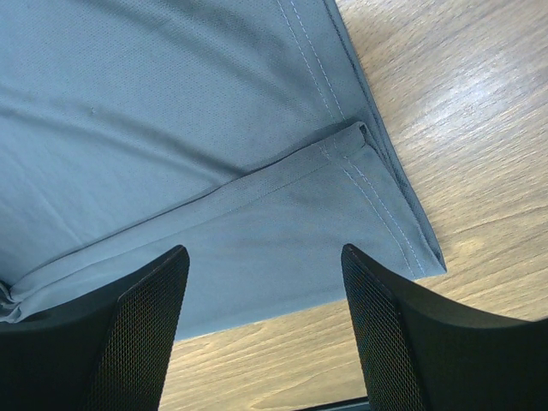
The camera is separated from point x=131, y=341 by 9.3 cm.
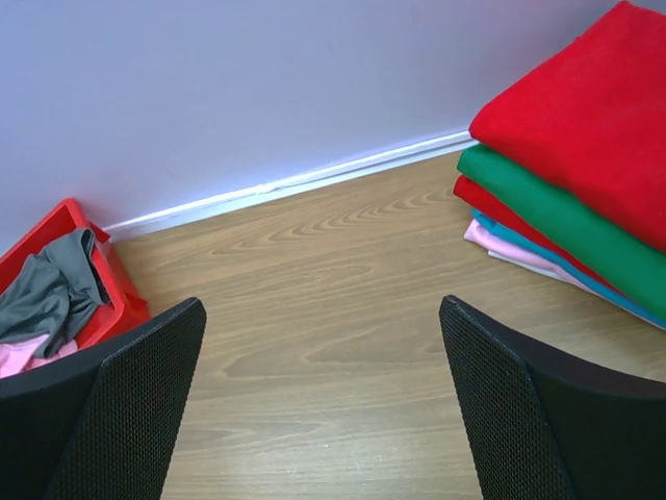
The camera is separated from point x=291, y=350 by 47.0 cm.
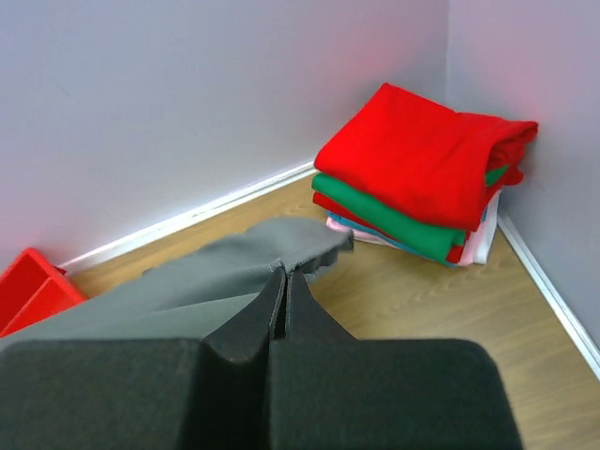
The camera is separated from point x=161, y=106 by 54.6 cm.
